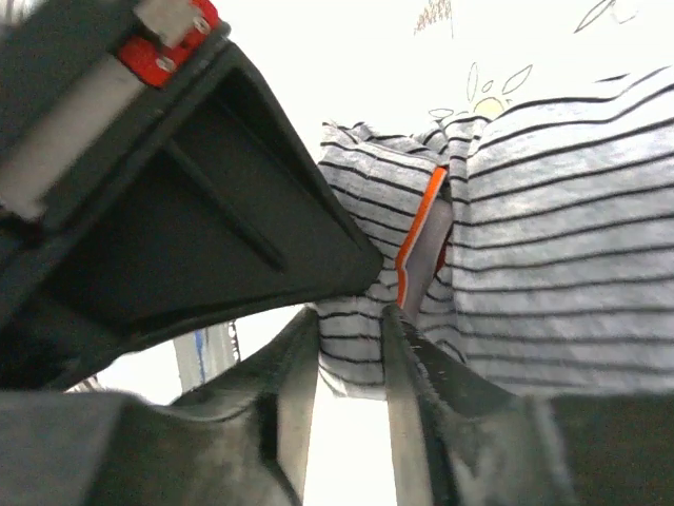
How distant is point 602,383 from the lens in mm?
109

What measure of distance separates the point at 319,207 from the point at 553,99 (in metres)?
0.066

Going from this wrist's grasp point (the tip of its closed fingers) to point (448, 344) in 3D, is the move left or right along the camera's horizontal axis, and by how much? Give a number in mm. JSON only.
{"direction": "right", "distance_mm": 30}

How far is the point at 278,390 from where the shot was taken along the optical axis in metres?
0.079

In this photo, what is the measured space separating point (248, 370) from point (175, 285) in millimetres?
28

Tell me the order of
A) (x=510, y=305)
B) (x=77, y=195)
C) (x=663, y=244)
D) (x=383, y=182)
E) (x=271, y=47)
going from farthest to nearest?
1. (x=271, y=47)
2. (x=383, y=182)
3. (x=510, y=305)
4. (x=663, y=244)
5. (x=77, y=195)

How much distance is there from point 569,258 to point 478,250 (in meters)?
0.024

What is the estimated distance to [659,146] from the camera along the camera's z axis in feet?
0.313

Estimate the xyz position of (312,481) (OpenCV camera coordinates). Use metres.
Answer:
(-0.014, 0.129, 0.256)

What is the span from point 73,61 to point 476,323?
0.361 ft

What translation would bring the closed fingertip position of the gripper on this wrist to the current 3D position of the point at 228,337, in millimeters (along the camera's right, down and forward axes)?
(-77, 37, 158)

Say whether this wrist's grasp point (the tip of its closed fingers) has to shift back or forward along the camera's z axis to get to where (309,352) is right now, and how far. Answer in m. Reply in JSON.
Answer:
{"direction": "back", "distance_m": 0.031}

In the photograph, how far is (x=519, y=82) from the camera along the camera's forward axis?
0.398 ft

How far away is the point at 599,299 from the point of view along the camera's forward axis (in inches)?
4.14

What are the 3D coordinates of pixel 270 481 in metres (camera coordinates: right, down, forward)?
(-0.010, 0.033, 0.065)

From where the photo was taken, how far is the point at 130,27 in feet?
0.227

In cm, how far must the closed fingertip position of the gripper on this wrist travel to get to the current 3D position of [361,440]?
9.1

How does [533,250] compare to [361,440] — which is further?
[361,440]

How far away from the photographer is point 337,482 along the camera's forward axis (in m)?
0.234

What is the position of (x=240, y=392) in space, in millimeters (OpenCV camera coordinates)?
(-17, 24, 79)

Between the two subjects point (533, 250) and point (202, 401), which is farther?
point (533, 250)

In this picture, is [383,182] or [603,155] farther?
[383,182]

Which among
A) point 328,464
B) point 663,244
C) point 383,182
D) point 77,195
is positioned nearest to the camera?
point 77,195

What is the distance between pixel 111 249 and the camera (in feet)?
0.302

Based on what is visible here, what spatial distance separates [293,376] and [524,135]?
84 millimetres

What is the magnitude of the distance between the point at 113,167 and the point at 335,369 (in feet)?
0.312

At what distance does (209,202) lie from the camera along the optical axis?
9.9 centimetres
